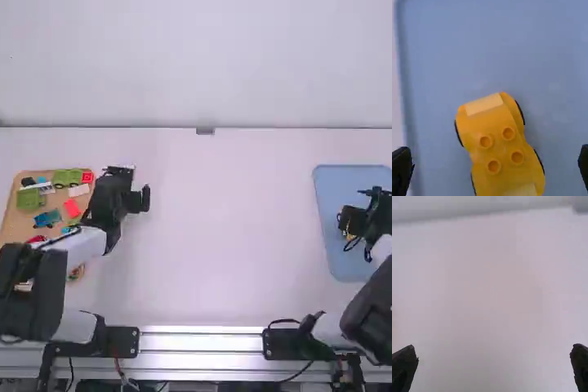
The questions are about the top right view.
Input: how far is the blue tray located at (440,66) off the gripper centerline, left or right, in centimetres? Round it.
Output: 6 cm left
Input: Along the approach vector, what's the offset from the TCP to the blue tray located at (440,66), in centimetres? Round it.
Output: 12 cm
